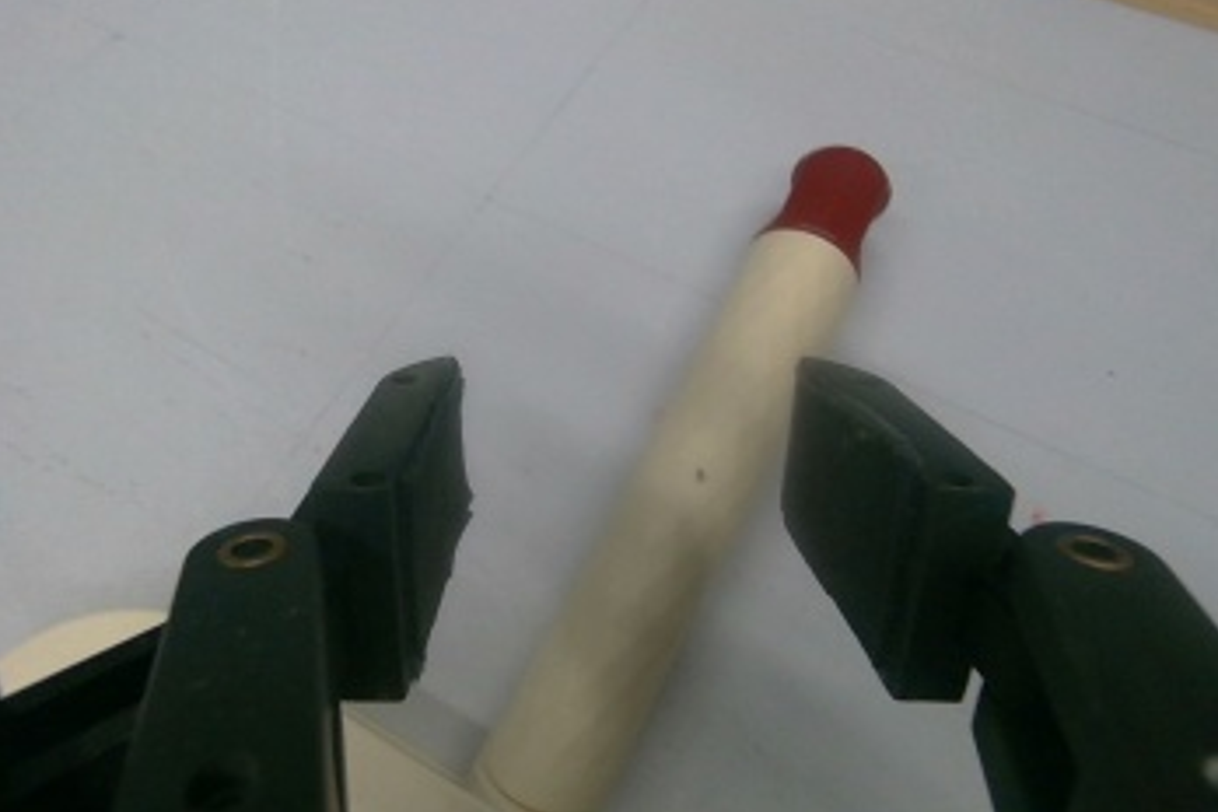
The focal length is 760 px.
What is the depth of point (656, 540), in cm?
13.0
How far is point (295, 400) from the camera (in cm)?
15.7
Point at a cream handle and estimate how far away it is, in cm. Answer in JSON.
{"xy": [684, 502], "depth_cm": 13.3}
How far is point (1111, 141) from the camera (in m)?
0.193
